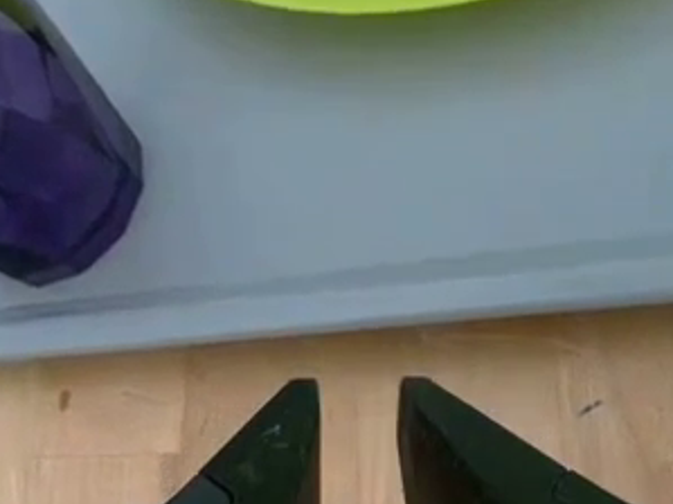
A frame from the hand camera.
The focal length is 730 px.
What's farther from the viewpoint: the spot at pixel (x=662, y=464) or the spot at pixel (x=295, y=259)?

spot at pixel (x=295, y=259)

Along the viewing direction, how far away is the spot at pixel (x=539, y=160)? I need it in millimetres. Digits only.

192

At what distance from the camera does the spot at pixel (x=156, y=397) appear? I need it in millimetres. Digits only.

194

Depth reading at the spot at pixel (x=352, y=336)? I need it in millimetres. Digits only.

187

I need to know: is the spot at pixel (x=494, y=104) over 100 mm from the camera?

yes

